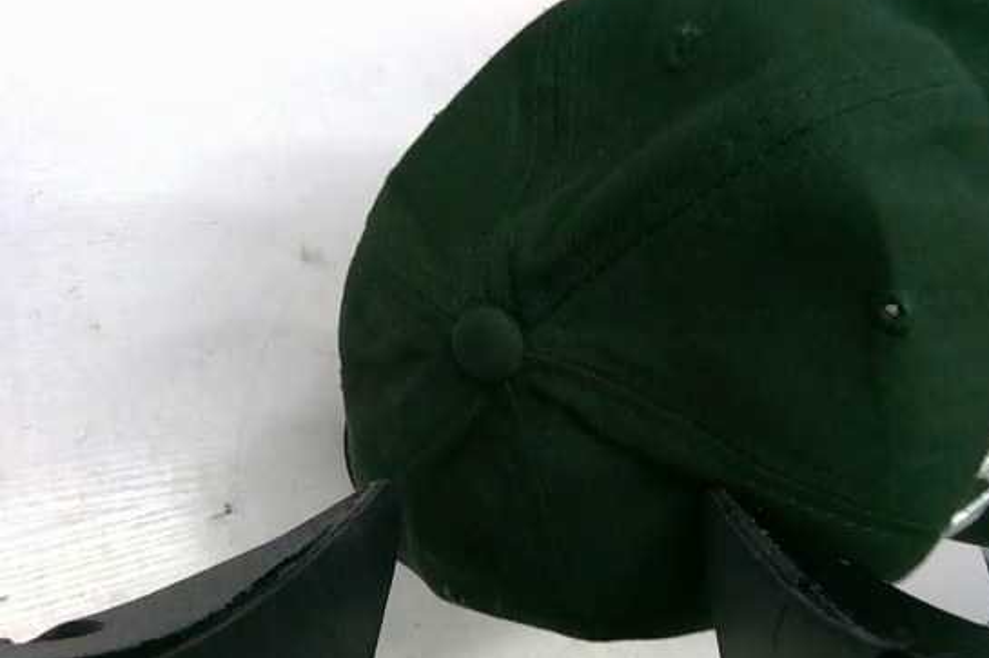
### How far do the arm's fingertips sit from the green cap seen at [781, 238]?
From the fingertips, the distance to the green cap seen at [781, 238] comes to 0.068m.

